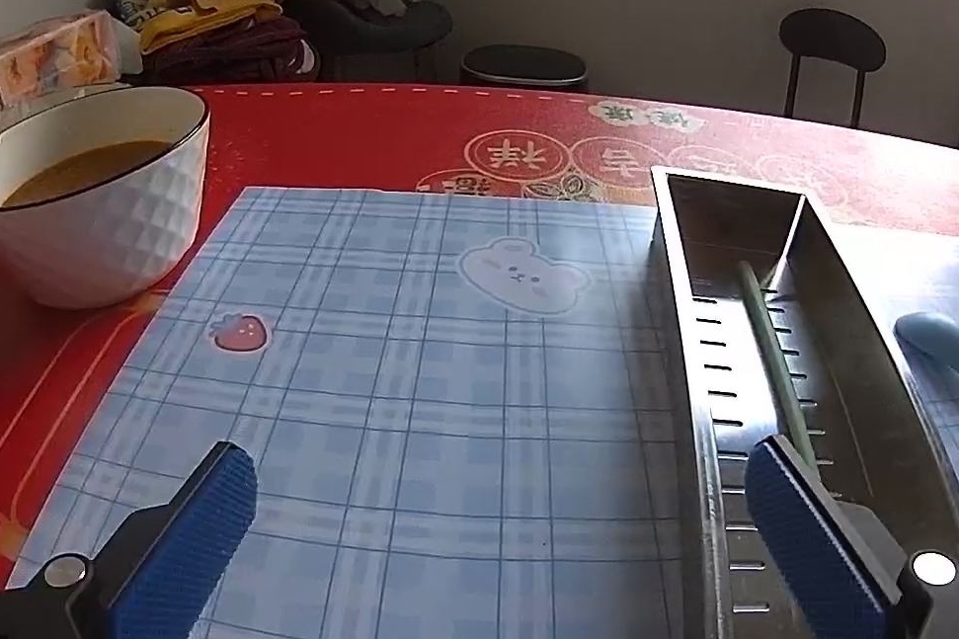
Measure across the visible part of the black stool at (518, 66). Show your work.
Actual span ~ 22.6 cm
Edge pixels: (462, 62), (586, 71)
Apparent span = sqrt((586 - 462)**2 + (71 - 62)**2) = 124 px
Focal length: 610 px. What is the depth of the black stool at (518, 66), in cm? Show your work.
Distance from the camera = focal length * actual span / apparent span = 610 * 22.6 / 124 = 111.2 cm
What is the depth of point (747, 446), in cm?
21.3
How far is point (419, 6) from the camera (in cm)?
96.8
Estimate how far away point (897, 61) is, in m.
1.154
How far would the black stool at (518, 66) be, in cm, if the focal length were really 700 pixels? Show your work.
Distance from the camera = focal length * actual span / apparent span = 700 * 22.6 / 124 = 127.6 cm
